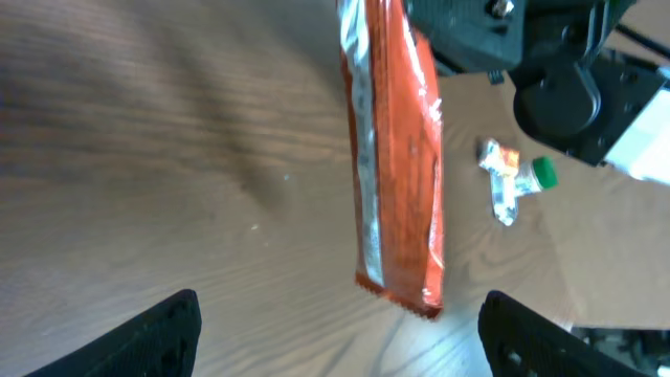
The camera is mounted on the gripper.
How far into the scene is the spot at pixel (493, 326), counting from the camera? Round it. 9cm
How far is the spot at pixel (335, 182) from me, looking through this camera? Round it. 37cm
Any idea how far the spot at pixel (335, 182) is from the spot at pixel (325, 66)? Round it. 15cm
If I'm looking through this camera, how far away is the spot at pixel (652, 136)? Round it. 18cm
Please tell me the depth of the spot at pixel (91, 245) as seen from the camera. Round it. 21cm
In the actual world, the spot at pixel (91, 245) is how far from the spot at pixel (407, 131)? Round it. 21cm
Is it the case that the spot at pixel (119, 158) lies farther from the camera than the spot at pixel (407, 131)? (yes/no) Yes
